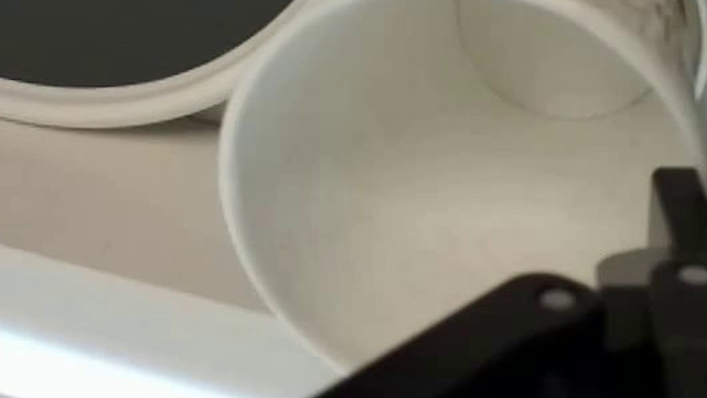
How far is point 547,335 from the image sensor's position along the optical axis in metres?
0.11

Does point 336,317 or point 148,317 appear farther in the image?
point 148,317

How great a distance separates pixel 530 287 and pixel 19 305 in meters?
0.37

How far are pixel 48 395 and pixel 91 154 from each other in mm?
109

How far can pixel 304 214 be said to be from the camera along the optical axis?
0.19 m

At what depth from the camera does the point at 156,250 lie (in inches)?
16.76

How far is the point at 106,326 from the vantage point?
1.429ft

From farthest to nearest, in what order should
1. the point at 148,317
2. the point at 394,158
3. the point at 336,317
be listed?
the point at 148,317
the point at 394,158
the point at 336,317

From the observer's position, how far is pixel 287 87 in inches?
6.93

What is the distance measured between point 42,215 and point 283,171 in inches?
11.49

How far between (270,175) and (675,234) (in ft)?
0.25

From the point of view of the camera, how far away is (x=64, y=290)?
0.44 m

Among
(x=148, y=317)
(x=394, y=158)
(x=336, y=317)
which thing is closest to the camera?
(x=336, y=317)

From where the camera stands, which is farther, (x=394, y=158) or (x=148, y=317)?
(x=148, y=317)

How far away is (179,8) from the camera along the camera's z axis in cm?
40.8

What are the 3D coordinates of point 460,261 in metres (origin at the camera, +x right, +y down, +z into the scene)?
(0.023, 0.013, 0.208)

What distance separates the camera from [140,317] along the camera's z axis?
0.42 metres

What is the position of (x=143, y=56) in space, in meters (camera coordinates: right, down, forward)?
(-0.087, -0.061, 0.435)

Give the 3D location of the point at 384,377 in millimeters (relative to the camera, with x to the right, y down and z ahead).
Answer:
(4, 19, 107)

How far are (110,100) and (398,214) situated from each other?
276 mm

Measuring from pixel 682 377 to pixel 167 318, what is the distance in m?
0.34

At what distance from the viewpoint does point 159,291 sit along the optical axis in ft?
1.35
